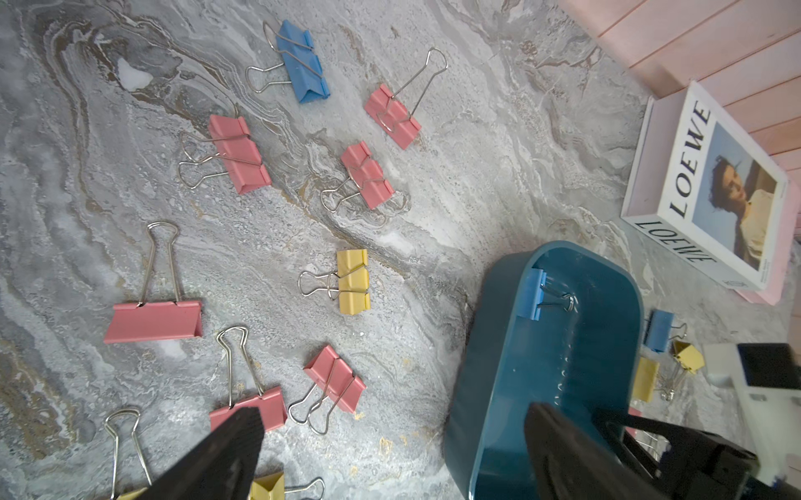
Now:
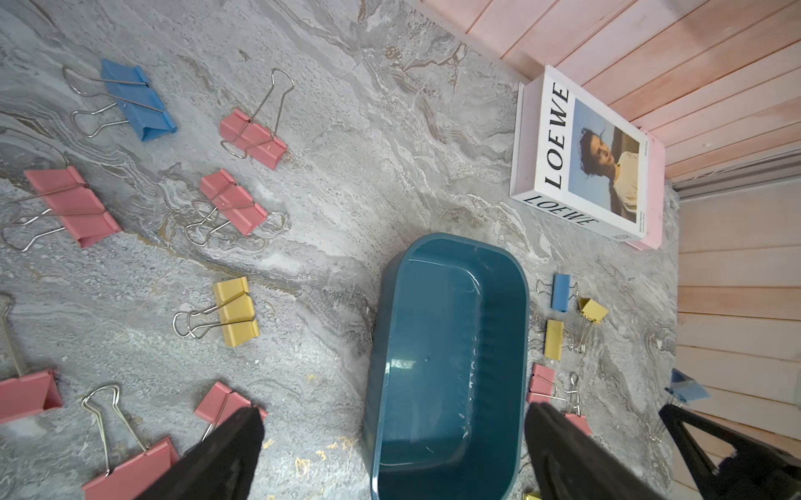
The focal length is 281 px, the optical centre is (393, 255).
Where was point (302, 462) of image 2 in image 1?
[386, 442]
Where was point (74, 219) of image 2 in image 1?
[241, 167]
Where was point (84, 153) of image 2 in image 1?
[251, 107]
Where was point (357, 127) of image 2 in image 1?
[484, 119]
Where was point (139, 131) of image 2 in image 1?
[300, 92]
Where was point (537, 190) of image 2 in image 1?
[660, 215]
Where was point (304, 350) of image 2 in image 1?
[404, 333]
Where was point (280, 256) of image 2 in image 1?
[397, 236]
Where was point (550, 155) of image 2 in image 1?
[679, 180]
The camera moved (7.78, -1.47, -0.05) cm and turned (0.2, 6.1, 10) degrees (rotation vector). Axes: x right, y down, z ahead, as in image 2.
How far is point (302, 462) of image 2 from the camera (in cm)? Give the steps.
In image 1: (386, 442)
Lens distortion: small, but non-square pixels can throw off triangulation
Estimated depth ~ 25.8 cm
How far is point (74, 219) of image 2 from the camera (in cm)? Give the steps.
In image 1: (241, 167)
Lens distortion: small
Corrected for the turn = (241, 167) rotated by (-0.2, -6.1, -10) degrees = (186, 194)
Parallax in x = 186 - 74 = 112 px
Pixels from centre = 186 - 393 = -207 px
Depth = (focal length * move right - pixels from centre * move ahead) / parallax = (281 * 7.78 - (-207) * (-0.05)) / 112 = (2186.18 - 10.35) / 112 = 2175.83 / 112 = 19.4 cm
